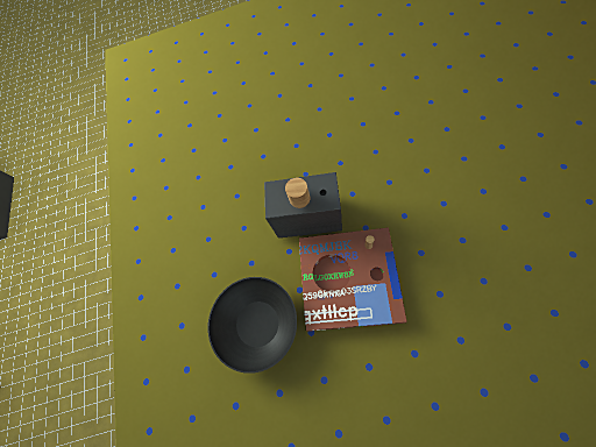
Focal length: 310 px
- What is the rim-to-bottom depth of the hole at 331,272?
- 0.01m
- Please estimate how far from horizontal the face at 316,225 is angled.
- 90°
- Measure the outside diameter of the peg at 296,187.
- 0.02m
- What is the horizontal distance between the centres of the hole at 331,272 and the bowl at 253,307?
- 0.11m
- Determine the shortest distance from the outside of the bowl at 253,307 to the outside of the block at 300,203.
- 0.06m
